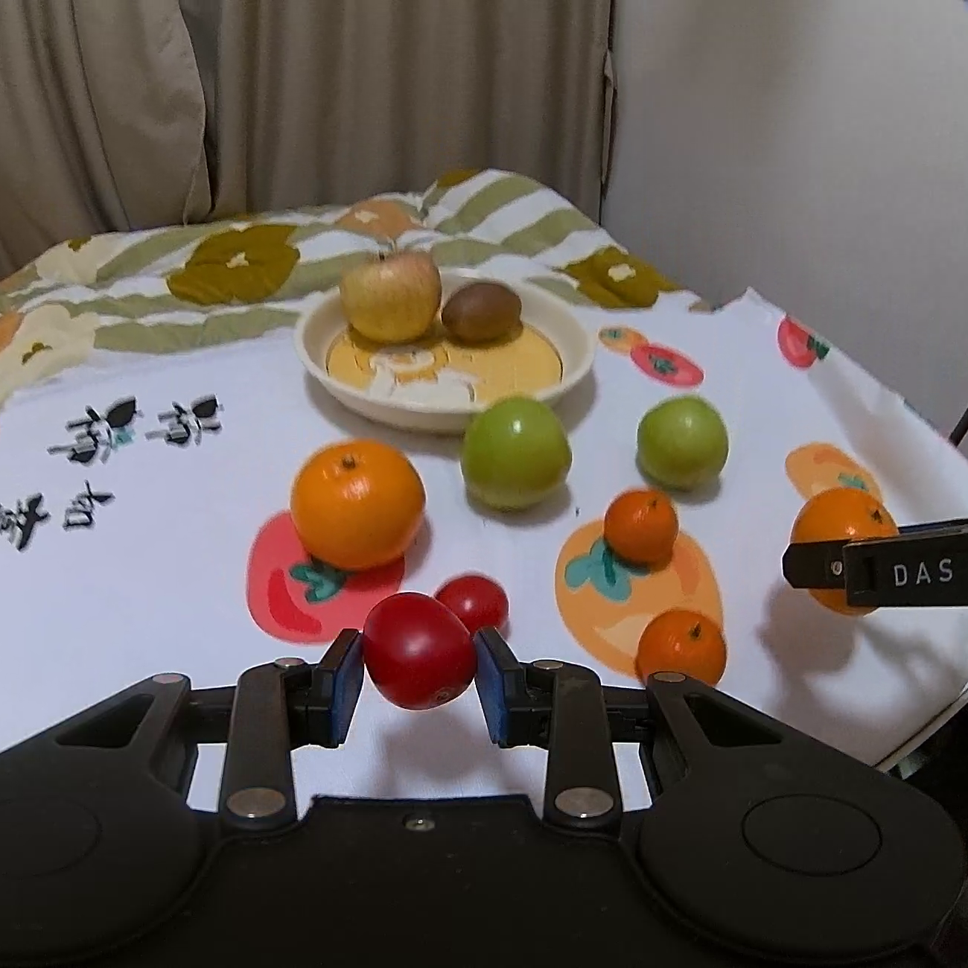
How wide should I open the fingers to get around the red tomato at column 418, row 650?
I'd put it at 2.8 centimetres.
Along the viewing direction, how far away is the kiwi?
Close to 36.8 centimetres.
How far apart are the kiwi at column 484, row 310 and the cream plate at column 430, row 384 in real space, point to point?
It's about 7.2 centimetres.
